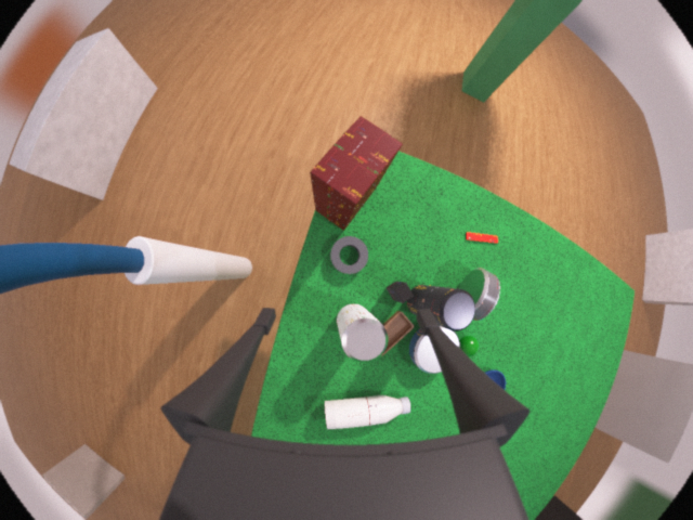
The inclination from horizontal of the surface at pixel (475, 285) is 90°.
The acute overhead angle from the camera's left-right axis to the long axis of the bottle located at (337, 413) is 4°.
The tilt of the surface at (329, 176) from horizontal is 1°.
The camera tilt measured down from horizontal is 84°.
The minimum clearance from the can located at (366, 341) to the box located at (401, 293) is 5 cm.
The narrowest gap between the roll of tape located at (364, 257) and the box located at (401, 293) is 5 cm.
